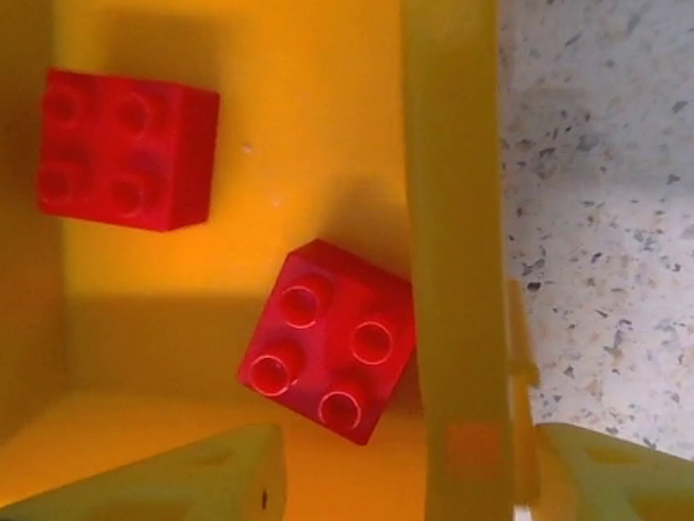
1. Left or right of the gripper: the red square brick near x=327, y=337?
Left, as far as I can tell.
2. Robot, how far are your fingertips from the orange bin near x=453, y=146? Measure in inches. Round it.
That's about 2in.
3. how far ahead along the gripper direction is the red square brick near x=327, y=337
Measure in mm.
That'd be 38mm.
